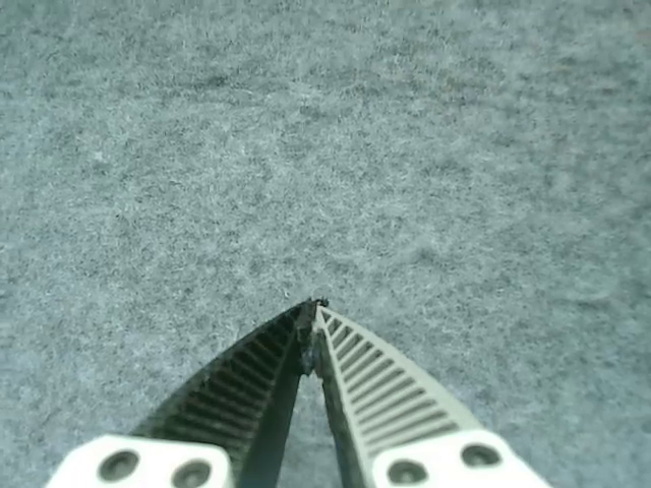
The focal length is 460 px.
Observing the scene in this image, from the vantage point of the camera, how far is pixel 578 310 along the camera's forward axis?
0.442 feet

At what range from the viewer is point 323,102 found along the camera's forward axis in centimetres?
16.9

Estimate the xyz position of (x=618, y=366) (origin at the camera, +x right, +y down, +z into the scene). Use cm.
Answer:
(8.3, 3.4, 12.9)

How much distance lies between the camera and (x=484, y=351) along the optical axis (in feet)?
0.454

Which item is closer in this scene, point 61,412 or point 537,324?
point 537,324

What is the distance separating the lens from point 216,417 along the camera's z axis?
87 mm

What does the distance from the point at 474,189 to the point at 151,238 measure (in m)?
0.119

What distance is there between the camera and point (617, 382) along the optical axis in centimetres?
12.9

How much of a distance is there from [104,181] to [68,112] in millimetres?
40

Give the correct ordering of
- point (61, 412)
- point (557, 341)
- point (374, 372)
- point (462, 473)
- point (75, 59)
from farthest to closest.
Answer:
1. point (75, 59)
2. point (61, 412)
3. point (557, 341)
4. point (374, 372)
5. point (462, 473)

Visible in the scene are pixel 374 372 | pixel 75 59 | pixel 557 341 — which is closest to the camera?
pixel 374 372

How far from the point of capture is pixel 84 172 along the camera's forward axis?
0.190 meters

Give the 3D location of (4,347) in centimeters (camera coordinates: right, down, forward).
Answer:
(-12.6, 4.0, 18.1)

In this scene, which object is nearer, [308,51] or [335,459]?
[335,459]

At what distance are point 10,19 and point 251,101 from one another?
0.469 ft

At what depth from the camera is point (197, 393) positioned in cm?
9.1

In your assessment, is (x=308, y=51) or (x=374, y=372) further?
(x=308, y=51)

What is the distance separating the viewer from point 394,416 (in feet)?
0.282

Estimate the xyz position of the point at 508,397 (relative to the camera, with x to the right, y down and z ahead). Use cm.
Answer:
(5.3, 4.4, 13.4)

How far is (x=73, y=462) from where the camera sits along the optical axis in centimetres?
7.1

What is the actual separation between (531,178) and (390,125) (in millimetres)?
50

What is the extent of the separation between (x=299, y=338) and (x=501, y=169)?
0.086 m
